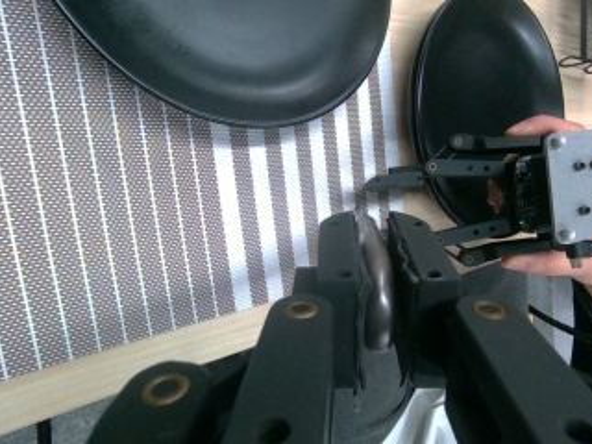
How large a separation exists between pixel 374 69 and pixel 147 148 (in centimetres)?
17.7

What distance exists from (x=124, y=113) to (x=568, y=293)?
1.91 metres

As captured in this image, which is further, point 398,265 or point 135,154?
point 135,154

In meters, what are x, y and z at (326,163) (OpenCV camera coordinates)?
(0.022, -0.041, 0.285)

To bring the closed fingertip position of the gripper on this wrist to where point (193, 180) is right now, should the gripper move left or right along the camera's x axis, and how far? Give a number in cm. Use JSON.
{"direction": "left", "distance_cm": 7.9}

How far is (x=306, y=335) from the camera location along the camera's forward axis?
0.213 feet

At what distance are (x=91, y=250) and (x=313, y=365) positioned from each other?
0.628 ft

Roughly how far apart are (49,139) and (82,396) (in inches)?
5.20

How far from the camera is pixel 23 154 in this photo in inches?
7.88

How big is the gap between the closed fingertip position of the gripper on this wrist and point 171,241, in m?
0.15

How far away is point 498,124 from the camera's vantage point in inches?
14.17

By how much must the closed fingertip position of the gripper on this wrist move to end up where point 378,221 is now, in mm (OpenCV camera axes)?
(45, -8, 199)

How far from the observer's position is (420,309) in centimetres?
7.8

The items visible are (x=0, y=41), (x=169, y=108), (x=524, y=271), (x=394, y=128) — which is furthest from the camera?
(x=394, y=128)

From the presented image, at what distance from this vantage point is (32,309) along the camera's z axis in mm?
206

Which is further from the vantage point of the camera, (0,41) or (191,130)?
(191,130)

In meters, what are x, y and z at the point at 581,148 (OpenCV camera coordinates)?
(0.138, -0.035, 0.180)

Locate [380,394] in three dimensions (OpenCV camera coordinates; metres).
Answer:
(0.086, 0.176, 0.400)

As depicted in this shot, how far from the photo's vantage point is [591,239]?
7.46 inches

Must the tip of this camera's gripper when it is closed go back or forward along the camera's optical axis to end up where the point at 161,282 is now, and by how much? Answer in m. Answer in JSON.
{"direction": "forward", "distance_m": 0.122}

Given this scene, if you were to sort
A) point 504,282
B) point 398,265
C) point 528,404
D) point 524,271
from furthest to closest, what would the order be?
point 504,282
point 524,271
point 398,265
point 528,404

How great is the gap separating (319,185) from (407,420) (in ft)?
0.98

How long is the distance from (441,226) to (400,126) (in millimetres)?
98

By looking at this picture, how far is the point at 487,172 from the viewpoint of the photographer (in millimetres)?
243

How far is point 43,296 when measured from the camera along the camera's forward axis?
0.681ft

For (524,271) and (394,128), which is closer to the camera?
(524,271)

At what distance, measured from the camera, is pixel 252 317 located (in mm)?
264
